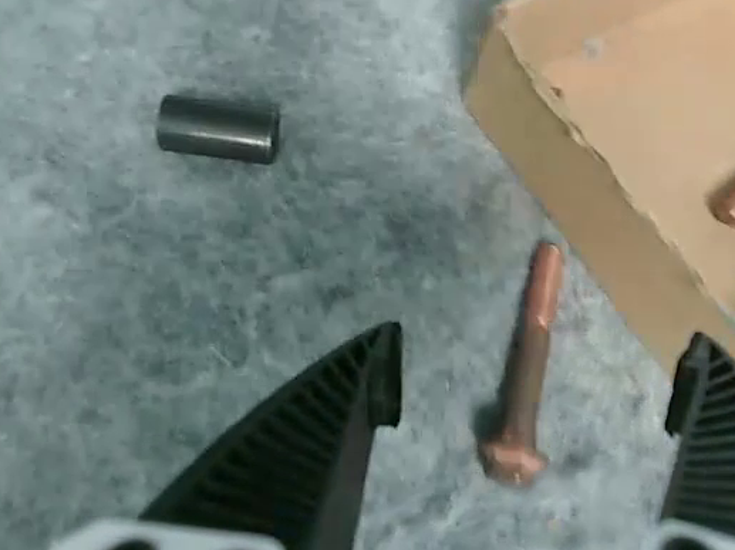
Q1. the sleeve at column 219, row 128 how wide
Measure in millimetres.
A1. 19 mm.

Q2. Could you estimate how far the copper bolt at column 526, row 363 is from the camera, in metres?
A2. 0.204 m.

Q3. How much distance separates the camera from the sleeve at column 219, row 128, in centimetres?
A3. 20.1 cm.

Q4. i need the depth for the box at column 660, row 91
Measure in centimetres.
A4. 26.9 cm.

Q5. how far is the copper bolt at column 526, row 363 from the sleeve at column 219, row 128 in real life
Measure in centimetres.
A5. 12.2 cm.

